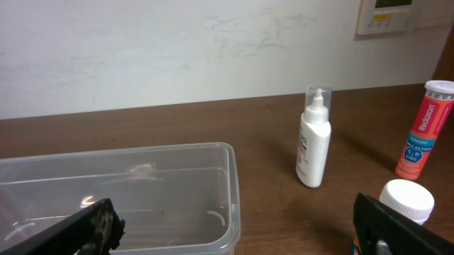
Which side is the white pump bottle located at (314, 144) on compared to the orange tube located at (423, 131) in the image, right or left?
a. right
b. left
b
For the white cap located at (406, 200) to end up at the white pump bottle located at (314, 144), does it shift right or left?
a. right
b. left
b
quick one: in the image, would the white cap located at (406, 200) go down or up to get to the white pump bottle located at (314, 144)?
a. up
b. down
a
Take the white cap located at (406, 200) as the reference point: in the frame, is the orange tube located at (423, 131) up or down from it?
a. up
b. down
a
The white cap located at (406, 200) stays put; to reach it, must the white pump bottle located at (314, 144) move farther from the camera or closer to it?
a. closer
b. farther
a
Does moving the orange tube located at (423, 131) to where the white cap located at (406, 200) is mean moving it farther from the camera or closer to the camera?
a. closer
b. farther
a
